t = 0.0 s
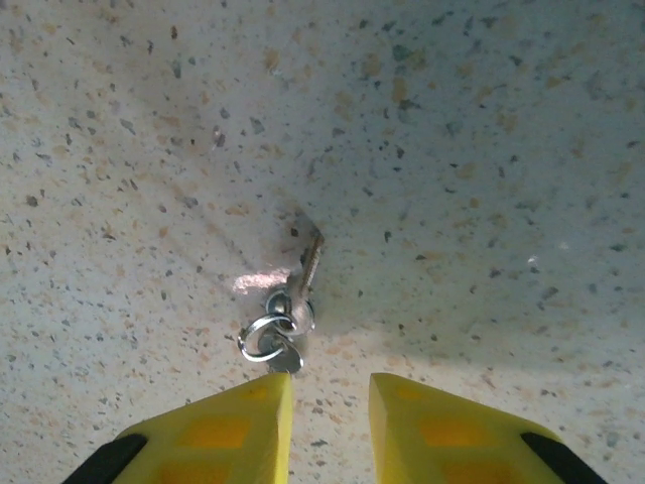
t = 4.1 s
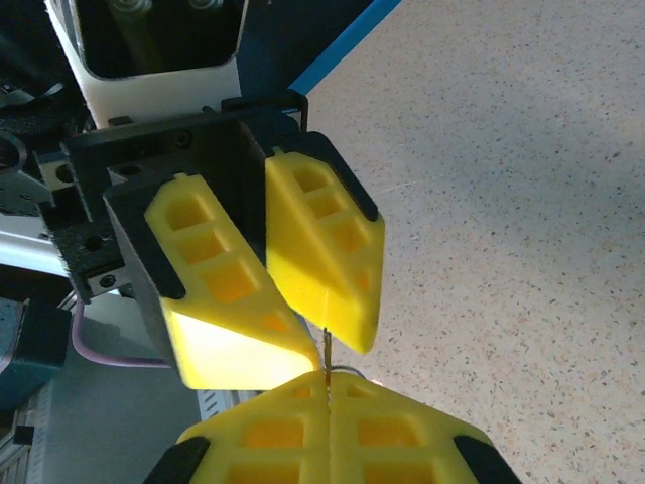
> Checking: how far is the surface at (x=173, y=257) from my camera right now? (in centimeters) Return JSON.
{"result_cm": 9.6}
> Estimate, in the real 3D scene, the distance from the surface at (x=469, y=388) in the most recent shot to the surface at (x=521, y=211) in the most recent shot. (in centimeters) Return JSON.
{"result_cm": 14.9}
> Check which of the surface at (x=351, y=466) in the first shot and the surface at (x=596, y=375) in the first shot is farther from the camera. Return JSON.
{"result": "surface at (x=351, y=466) in the first shot"}
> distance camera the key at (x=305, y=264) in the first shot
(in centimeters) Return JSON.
{"result_cm": 9.8}
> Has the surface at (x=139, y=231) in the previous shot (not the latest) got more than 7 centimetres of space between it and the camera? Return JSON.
{"result": true}
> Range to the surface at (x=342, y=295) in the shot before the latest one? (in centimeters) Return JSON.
{"result_cm": 10.0}
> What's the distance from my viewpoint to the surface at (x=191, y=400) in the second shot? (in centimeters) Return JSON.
{"result_cm": 46.3}
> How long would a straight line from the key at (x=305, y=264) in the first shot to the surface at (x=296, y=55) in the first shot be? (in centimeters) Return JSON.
{"result_cm": 4.7}
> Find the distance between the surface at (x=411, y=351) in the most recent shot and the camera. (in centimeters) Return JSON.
{"result_cm": 32.9}
